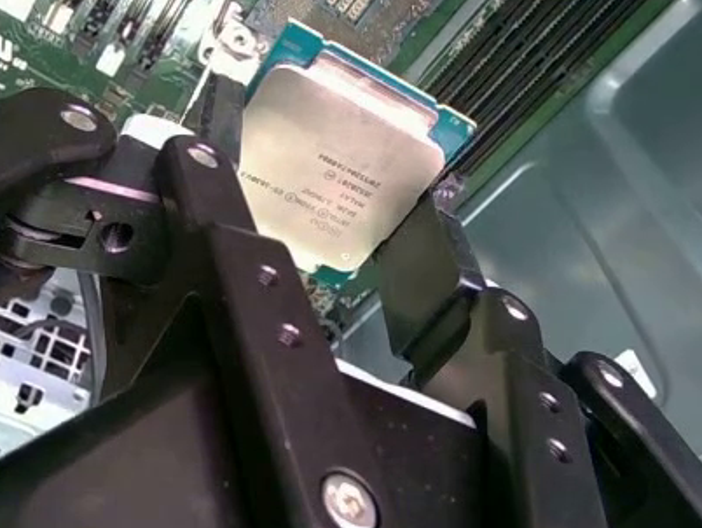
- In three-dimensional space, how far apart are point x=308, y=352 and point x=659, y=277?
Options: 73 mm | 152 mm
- 152 mm
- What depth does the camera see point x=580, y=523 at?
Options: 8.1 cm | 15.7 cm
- 8.1 cm
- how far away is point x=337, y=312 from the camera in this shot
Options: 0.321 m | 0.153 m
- 0.321 m
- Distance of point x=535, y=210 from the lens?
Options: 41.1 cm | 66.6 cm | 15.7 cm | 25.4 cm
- 25.4 cm
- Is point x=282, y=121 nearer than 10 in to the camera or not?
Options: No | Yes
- Yes
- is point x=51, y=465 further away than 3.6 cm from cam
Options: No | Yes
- Yes
